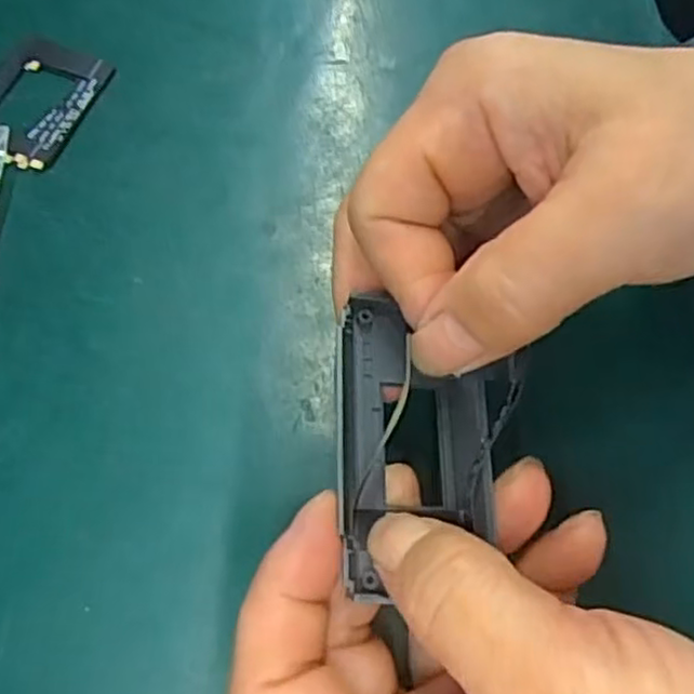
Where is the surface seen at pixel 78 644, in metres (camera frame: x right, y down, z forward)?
(-0.074, 0.082, 0.205)

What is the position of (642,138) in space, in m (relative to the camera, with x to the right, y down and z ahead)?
(0.060, -0.042, 0.148)

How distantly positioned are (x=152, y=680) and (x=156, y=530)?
0.04 m

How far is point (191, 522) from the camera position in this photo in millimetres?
219

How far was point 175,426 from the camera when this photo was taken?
9.06 inches

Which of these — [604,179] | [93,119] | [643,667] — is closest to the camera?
[643,667]

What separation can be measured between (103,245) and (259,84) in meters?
0.09

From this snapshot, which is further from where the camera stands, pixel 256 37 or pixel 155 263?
pixel 256 37

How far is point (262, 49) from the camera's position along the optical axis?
294 millimetres

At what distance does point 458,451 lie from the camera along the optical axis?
18.8 cm

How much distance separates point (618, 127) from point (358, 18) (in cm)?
18.3

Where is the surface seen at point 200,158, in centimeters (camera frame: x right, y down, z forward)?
(-5.5, -7.1, 27.3)

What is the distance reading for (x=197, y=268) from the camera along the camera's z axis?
25.4 centimetres

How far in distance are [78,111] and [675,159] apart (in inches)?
8.65

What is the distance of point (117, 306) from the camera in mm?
248

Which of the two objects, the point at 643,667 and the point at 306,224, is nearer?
the point at 643,667

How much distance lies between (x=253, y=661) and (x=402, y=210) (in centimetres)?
10.4

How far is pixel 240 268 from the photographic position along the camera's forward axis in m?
0.25

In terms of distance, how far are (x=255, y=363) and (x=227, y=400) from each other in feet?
0.05

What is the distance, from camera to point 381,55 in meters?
0.29

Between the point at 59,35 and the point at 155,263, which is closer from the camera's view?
the point at 155,263

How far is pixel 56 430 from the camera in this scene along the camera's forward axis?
0.751 feet

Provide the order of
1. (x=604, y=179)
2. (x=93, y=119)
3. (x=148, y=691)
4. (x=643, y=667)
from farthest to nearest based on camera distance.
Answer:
(x=93, y=119)
(x=148, y=691)
(x=604, y=179)
(x=643, y=667)
